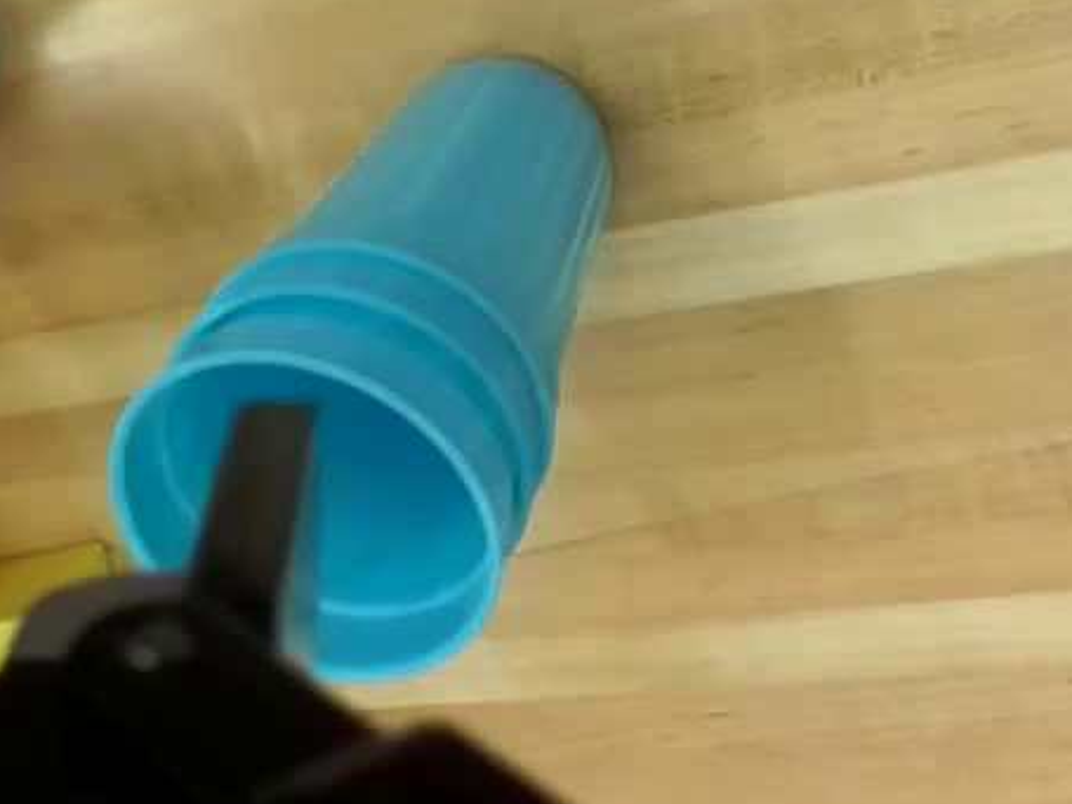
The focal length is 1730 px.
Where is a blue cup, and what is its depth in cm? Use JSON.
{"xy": [394, 321], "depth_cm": 30.8}
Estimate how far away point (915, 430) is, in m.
0.451
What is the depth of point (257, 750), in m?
0.101
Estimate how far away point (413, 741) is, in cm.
9.6
